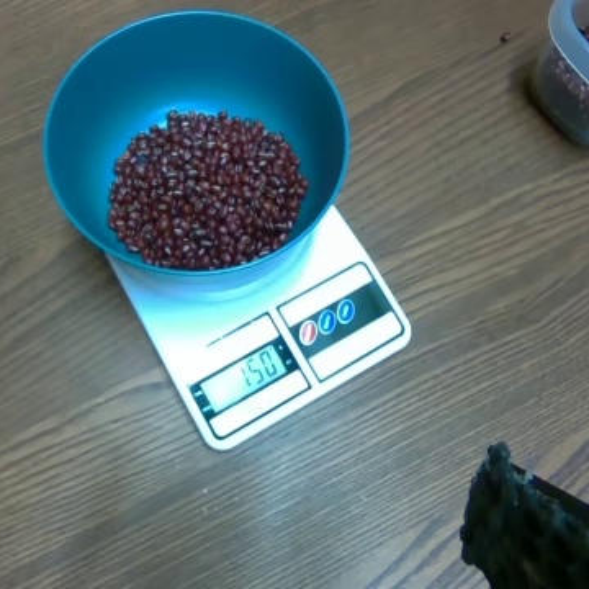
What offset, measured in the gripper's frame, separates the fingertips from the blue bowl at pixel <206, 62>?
Left by 1.2 cm / up by 5.7 cm / forward by 30.2 cm.

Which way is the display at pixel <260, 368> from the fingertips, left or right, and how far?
Right by 2.3 cm.

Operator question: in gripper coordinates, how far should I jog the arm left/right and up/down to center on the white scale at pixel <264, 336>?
Right by 2.5 cm / down by 10.1 cm.

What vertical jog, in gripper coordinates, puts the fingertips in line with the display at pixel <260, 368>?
Down by 11.7 cm.

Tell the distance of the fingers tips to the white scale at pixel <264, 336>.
24.6 cm.

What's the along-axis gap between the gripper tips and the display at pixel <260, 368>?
21.1 cm.

